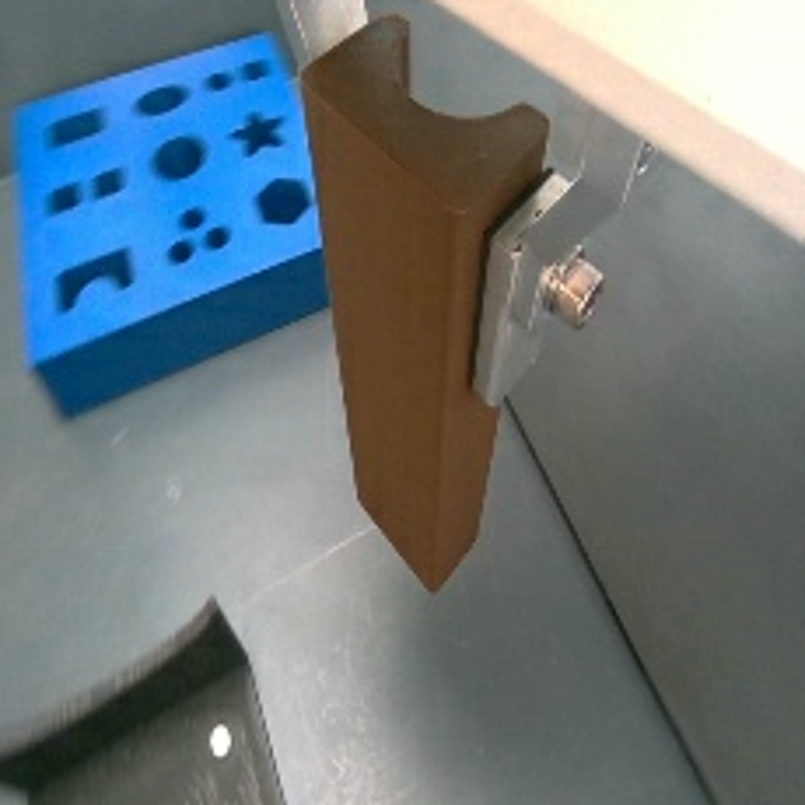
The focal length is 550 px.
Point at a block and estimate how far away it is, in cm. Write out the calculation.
Location: (173, 222)
Edges: (118, 79), (202, 357)
Apparent span = √((202 - 118)² + (357 - 79)²) = 290 px
Physical span ≈ 22.7 cm
Depth = focal length × physical span / apparent span = 550 × 22.7 / 290 = 43.1 cm
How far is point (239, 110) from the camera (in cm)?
46.5
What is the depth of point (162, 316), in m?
0.371
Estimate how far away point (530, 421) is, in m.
0.377
